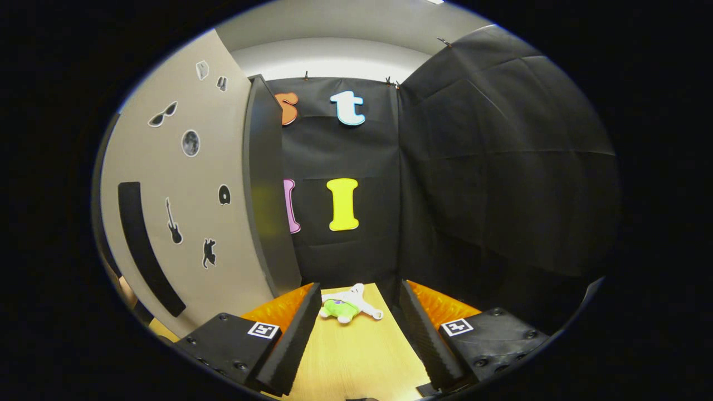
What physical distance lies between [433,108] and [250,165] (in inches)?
32.27

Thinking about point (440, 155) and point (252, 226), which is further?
point (440, 155)

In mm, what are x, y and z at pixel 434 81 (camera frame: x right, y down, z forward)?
(386, -706, 623)

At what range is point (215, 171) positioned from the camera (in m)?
0.228

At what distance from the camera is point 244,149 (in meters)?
0.336

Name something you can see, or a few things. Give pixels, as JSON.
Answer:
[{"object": "wooden table", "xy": [356, 362]}, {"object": "cabinet door", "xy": [184, 211]}]

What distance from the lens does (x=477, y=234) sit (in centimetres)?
56.5

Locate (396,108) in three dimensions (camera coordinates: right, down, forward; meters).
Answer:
(0.244, -0.692, 0.947)

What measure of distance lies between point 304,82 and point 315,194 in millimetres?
786

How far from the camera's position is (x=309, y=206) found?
0.884 metres

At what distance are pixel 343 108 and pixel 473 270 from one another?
1126 millimetres

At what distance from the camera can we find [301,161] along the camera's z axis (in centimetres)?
84.5

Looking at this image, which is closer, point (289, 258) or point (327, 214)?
point (289, 258)

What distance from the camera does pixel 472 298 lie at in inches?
21.90

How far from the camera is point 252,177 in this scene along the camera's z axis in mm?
364

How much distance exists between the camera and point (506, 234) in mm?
440

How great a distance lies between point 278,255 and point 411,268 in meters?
0.782

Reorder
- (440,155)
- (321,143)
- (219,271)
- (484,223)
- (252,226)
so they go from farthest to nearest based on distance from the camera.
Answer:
(321,143) → (440,155) → (484,223) → (252,226) → (219,271)
